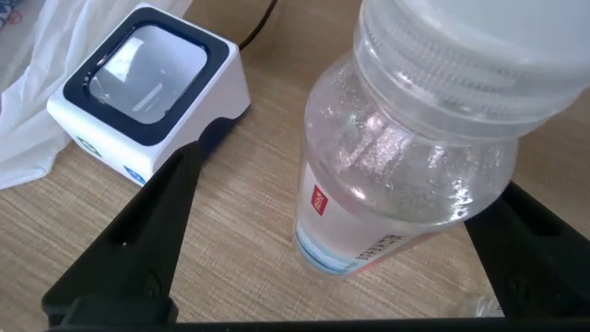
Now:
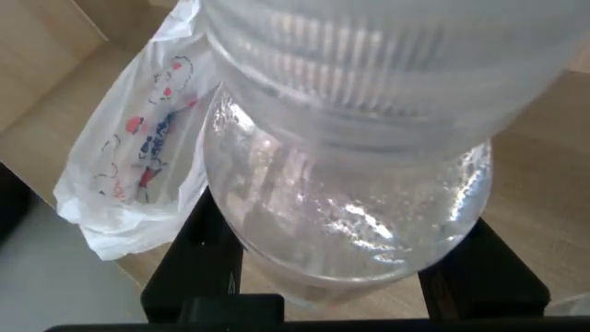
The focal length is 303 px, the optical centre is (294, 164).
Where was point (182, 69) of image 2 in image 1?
out of view
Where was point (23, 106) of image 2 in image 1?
out of view
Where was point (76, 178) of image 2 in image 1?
out of view
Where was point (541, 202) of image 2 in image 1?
[519, 157]
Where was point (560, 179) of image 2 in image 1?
[537, 133]
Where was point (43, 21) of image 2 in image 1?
out of view
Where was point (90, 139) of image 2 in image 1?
out of view
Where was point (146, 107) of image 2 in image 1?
out of view
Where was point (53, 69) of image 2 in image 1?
out of view
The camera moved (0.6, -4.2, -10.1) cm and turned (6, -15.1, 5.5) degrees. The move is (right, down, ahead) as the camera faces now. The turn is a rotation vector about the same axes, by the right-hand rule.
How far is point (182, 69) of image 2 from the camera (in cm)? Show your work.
Same point in image 1: out of view, so can't triangulate
Depth by eye ≈ 47.2 cm
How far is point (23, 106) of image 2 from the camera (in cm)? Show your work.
Same point in image 1: out of view, so can't triangulate
Depth by eye ≈ 63.6 cm
